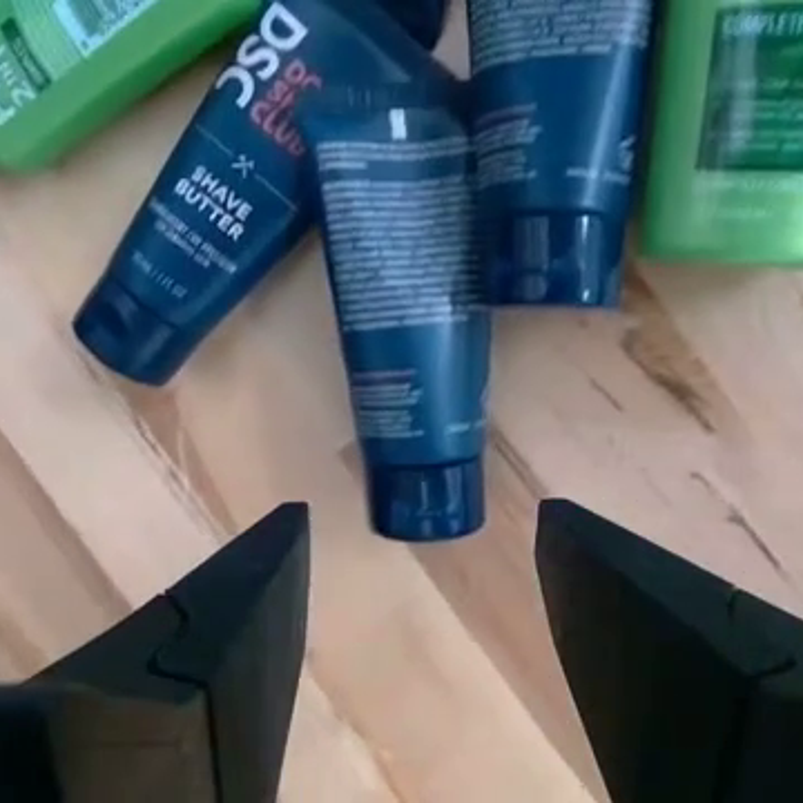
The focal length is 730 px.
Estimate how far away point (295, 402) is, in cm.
19.0
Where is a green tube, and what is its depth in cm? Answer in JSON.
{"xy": [770, 63], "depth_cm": 12.1}
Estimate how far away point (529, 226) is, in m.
0.134
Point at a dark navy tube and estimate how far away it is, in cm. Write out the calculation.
Location: (558, 47)
Edges: (478, 153), (634, 153)
Apparent size = 634 - 478 = 156 px
Actual size: about 2.9 cm
Depth = focal length * actual size / apparent size = 730 * 2.9 / 156 = 13.6 cm
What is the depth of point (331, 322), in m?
0.182
